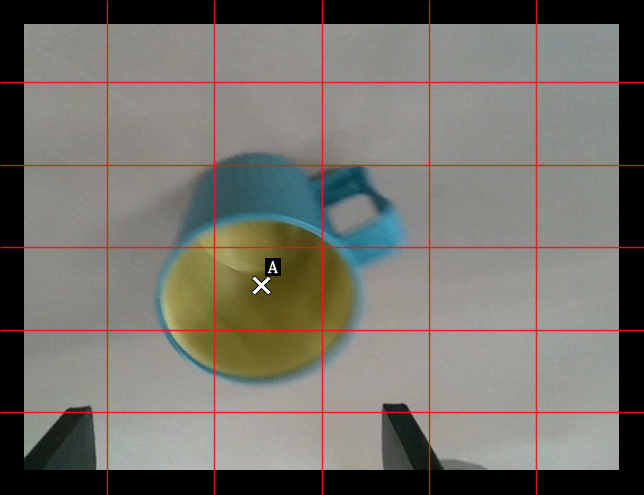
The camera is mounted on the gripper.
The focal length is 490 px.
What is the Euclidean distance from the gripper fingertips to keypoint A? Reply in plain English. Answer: About 11.6 cm straight-line.
